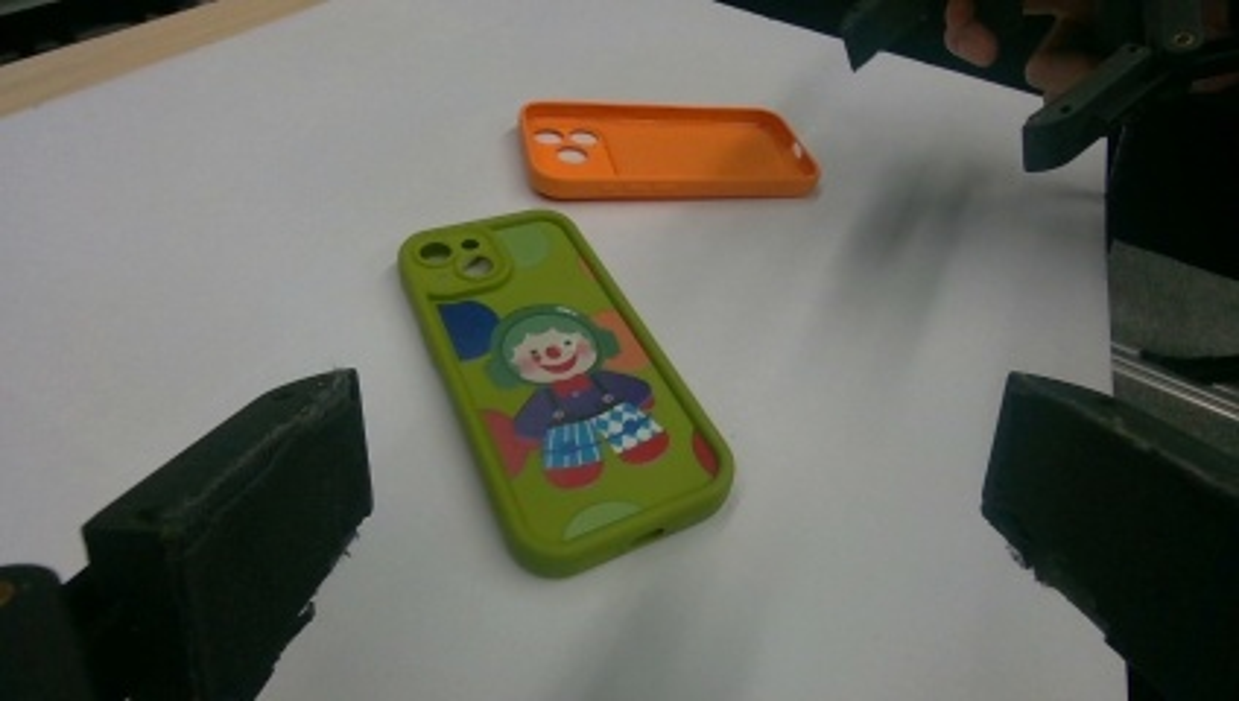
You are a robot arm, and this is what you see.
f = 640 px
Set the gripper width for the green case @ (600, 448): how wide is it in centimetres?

7.4 cm

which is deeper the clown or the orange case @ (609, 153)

the orange case

